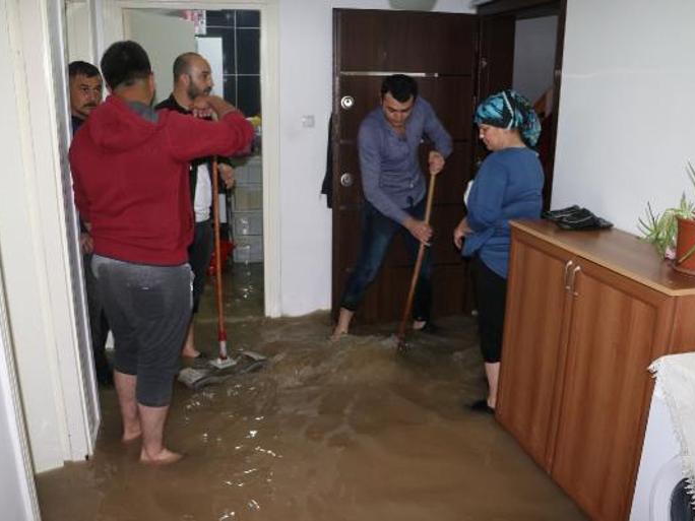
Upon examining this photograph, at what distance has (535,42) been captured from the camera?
4811 millimetres

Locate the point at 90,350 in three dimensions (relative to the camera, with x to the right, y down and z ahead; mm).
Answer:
(-1074, 378, 2620)

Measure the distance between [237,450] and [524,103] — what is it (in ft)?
6.07

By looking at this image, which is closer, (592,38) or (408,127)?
(592,38)

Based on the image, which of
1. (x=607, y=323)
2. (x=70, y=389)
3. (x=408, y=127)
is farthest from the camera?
(x=408, y=127)

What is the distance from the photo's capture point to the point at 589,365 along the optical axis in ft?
6.89

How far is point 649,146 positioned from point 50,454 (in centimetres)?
258

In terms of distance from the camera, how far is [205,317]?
4085mm

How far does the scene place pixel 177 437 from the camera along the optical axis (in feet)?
8.85

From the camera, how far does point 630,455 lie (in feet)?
6.28

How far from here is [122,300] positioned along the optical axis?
223cm

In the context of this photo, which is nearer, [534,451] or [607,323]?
[607,323]

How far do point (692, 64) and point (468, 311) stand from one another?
2.27 m

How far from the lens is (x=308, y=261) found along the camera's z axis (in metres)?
4.00

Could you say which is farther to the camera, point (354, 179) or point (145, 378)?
point (354, 179)

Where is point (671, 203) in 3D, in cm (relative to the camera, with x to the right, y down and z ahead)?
(117, -21, 229)

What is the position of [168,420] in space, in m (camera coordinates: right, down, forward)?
(-0.81, 0.72, 2.83)

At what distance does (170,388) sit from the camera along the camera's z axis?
239cm

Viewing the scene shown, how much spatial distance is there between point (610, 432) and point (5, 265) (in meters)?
2.11

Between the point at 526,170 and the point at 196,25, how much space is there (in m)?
4.15

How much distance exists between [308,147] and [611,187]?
71.5 inches

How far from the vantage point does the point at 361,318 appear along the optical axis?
157 inches

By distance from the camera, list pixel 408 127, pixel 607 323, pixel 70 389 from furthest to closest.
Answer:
1. pixel 408 127
2. pixel 70 389
3. pixel 607 323
